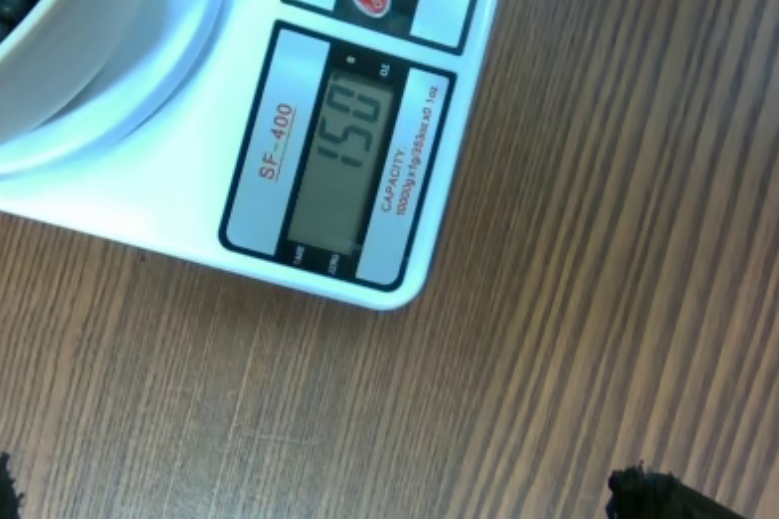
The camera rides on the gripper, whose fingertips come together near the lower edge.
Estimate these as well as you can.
From the fingertips, the distance to the white bowl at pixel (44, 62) comes to 9.2 cm.
To be level with the display, the gripper must still advance 10.9 cm.
The small white rectangular scale at pixel (279, 179) lies at roughly 18.7 cm from the camera.
For the fingers to line up with the display, the hand should shift 0.2 cm right.
For alignment with the small white rectangular scale at pixel (279, 179), the direction of travel is left.
On the wrist cam picture, the display is away from where the fingers aim, vertically, by 1.1 cm up.
